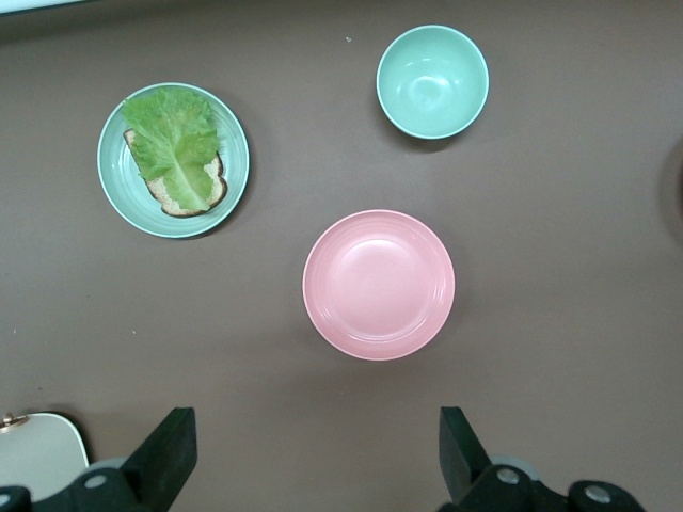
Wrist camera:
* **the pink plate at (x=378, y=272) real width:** 19.8 cm
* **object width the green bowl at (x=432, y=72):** 13.4 cm
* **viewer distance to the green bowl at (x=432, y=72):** 53.0 cm
